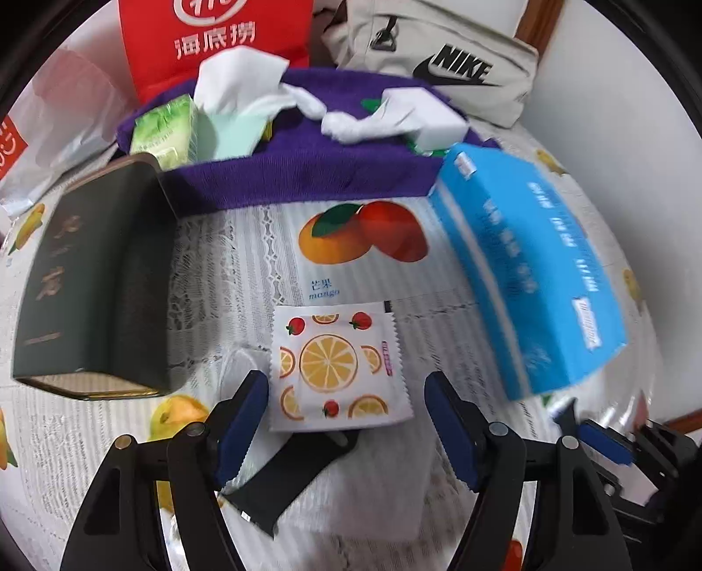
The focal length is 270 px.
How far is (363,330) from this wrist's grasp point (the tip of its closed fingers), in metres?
0.03

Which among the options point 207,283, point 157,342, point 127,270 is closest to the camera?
point 127,270

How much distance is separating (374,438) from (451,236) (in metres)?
0.14

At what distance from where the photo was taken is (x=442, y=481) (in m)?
0.11

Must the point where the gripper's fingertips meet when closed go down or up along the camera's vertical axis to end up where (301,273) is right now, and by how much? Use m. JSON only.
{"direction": "up", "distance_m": 0.052}

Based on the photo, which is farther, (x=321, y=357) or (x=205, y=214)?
(x=205, y=214)

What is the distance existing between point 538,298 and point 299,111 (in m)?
0.26

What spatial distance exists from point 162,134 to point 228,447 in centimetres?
20.2

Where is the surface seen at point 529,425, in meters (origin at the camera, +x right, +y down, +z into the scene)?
(0.112, 0.074, 0.124)

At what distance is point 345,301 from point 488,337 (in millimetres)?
89

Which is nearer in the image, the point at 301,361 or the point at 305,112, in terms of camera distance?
the point at 301,361

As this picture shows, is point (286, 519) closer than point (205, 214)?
Yes

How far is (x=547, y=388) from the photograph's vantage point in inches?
3.90

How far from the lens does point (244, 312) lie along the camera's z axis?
13.5 cm

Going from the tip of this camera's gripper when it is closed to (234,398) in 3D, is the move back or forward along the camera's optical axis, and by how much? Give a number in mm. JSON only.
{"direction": "back", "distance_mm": 42}

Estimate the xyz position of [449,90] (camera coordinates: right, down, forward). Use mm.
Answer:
(140, -292, 260)

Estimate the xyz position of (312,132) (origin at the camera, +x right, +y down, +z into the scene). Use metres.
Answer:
(-0.030, -0.152, 0.202)

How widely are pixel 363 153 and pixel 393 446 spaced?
0.538 ft

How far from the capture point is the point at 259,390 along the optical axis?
103 mm

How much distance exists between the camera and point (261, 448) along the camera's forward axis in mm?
108

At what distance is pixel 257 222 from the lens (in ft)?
0.52

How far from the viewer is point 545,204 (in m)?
0.12

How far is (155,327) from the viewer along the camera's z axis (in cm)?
10.8

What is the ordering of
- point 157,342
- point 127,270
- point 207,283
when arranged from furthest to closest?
point 207,283 → point 157,342 → point 127,270

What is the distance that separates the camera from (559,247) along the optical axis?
0.11 meters

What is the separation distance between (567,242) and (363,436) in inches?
6.04

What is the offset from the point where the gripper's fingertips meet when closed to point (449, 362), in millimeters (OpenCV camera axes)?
(57, -4, 8)
